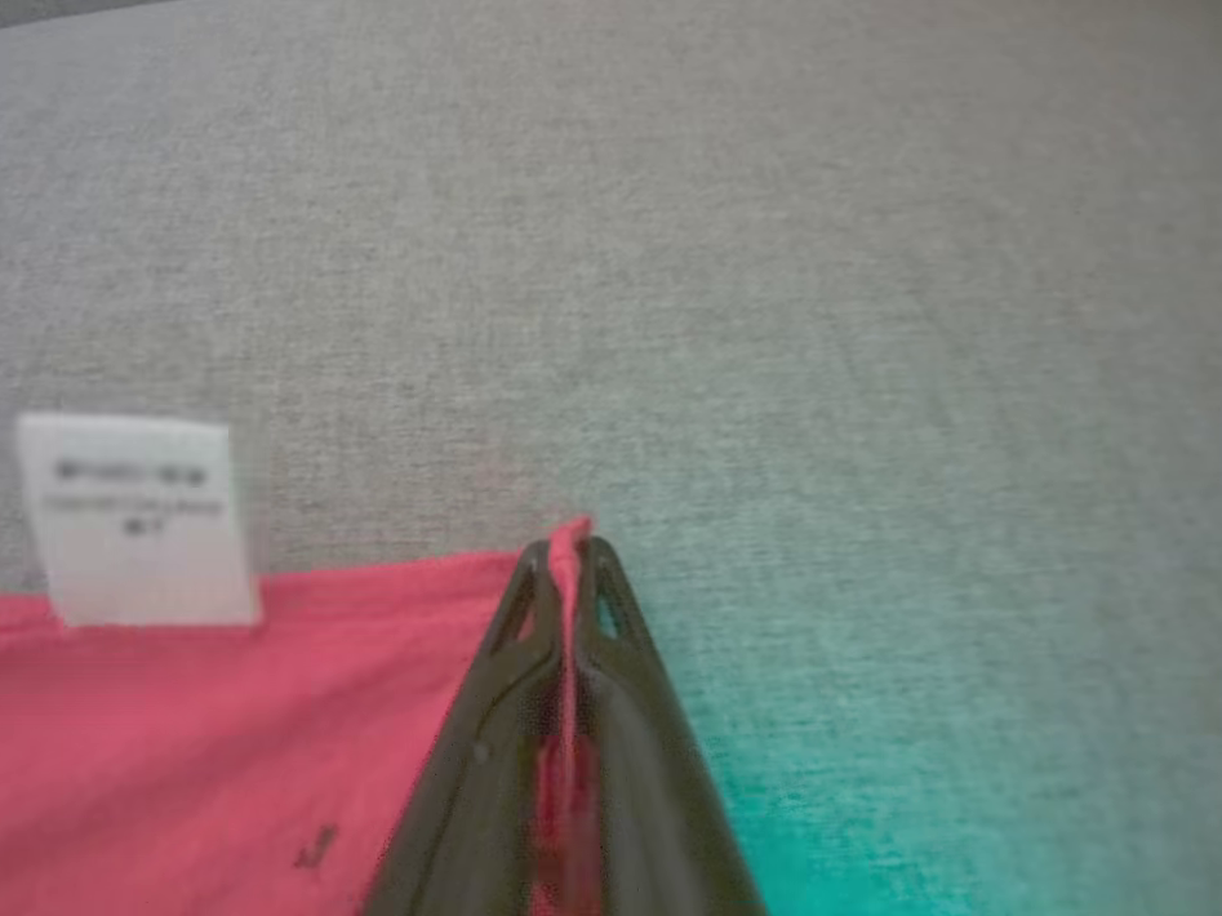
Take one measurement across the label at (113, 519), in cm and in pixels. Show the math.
Actual size ≈ 3.0 cm
Edge pixels: (30, 519), (240, 519)
Size in the image = 240 - 30 = 210 px
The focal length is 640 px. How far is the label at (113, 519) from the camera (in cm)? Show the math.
Depth = focal length * actual size / size in the image = 640 * 3.0 / 210 = 9.1 cm
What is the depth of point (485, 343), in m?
0.119
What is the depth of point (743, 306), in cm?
12.4
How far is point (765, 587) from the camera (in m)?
0.101
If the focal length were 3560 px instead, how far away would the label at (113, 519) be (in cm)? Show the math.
Depth = focal length * actual size / size in the image = 3560 * 3.0 / 210 = 50.9 cm
